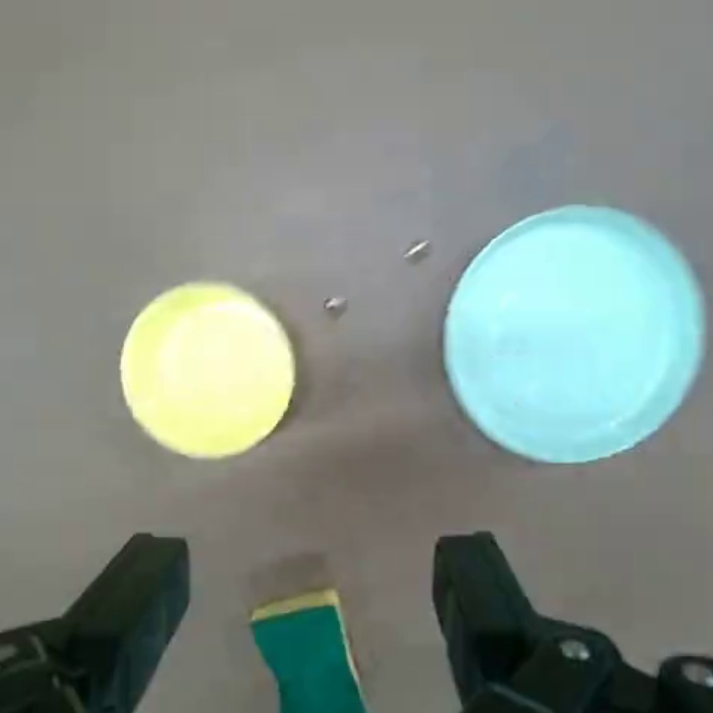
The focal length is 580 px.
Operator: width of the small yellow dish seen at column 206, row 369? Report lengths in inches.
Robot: 4.9 in
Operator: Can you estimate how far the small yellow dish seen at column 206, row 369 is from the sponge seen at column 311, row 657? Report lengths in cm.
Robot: 23.4 cm
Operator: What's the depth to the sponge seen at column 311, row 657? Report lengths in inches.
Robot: 17.3 in
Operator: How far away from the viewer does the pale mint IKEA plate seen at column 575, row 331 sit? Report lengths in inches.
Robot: 16.9 in
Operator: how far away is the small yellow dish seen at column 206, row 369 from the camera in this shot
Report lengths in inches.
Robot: 17.0 in
